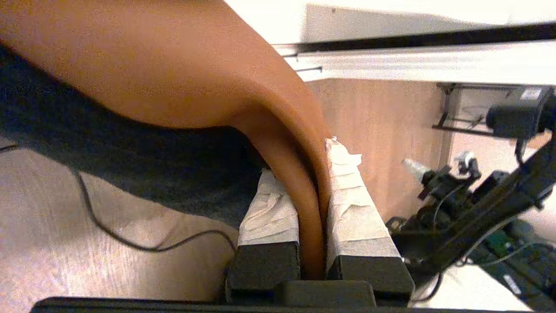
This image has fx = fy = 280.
**Please compute the straight-line distance between the spot at x=147, y=252 and the spot at x=23, y=251. In inches, please.**
8.9 inches

**Compare the depth of the spot at x=148, y=235 and the spot at x=51, y=272; which is closer to the camera?**
The spot at x=51, y=272

**Are the camera and the spot at x=219, y=291 more than 14 inches apart? Yes or no?**
Yes

**which of the spot at x=36, y=230 and the spot at x=147, y=252 does the camera see from farther away**
The spot at x=147, y=252

**Estimate the distance from the camera to the spot at x=23, y=251. In inches, please.**
19.7 inches

**What's the length of the vector from the spot at x=36, y=230 to the spot at x=219, y=291, in inches?**
19.2 inches

